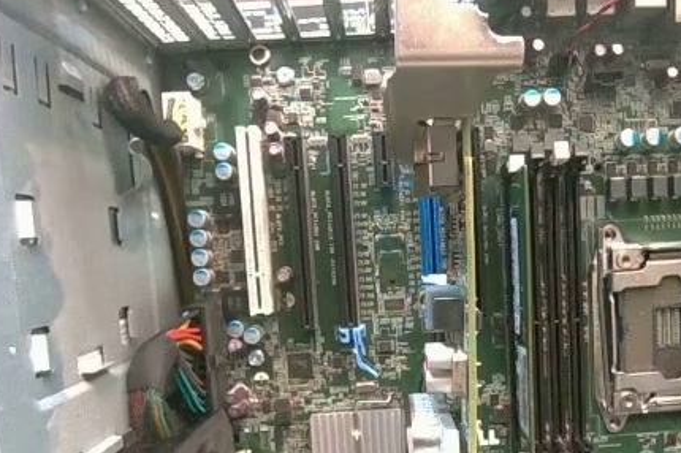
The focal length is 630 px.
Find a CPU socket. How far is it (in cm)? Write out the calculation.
Pixel: (667, 300)
Edges: (664, 243), (671, 411)
Span in pixels = √((671 − 664)² + (411 − 243)²) = 168 px
Real span ≈ 8.3 cm
Depth = focal length × real span / span in pixels = 630 × 8.3 / 168 = 31.1 cm
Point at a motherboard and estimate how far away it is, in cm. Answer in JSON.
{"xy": [659, 355], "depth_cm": 30.8}
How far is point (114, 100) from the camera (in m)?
0.228
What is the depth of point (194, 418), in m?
0.265
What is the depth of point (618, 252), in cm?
30.1
